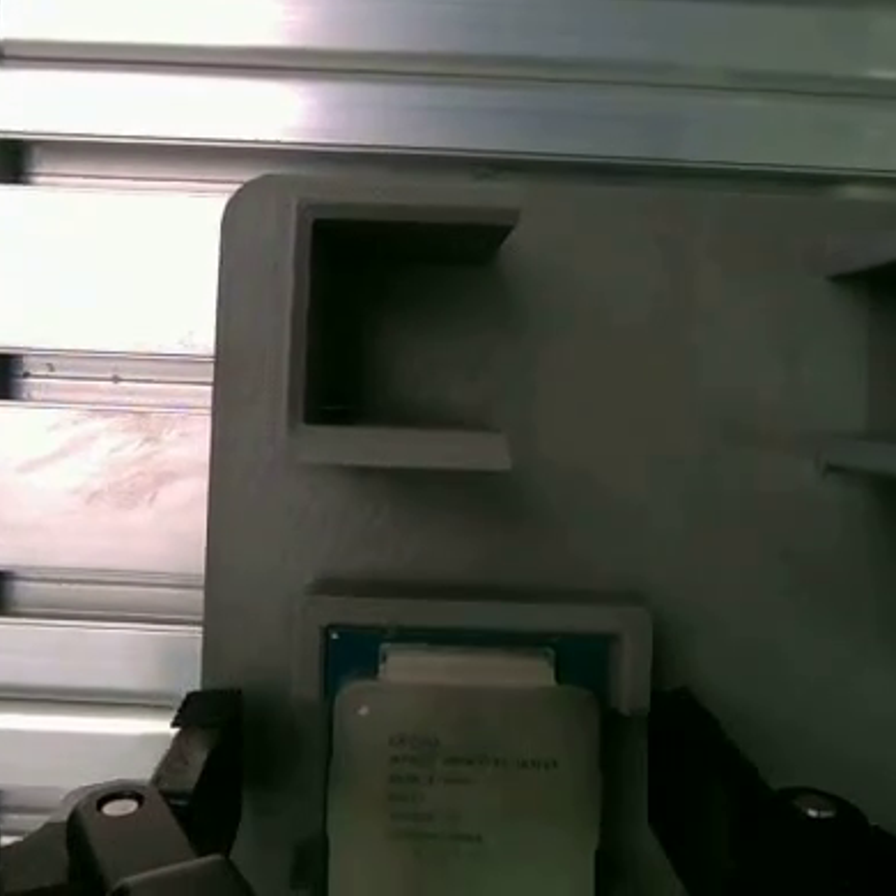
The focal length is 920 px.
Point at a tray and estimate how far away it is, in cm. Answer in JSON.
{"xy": [692, 389], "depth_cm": 16.0}
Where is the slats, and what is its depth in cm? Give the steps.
Pixel: (93, 274)
Edge pixels: (99, 351), (106, 190)
Size in the image = sqrt((106 - 99)^2 + (351 - 190)^2) = 161 px
Physical size ≈ 3.0 cm
Depth = focal length * physical size / size in the image = 920 * 3.0 / 161 = 17.1 cm
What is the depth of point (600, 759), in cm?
14.6
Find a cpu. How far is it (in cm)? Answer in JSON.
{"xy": [462, 768], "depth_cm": 14.1}
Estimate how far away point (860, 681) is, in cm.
15.9
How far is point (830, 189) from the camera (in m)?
0.17
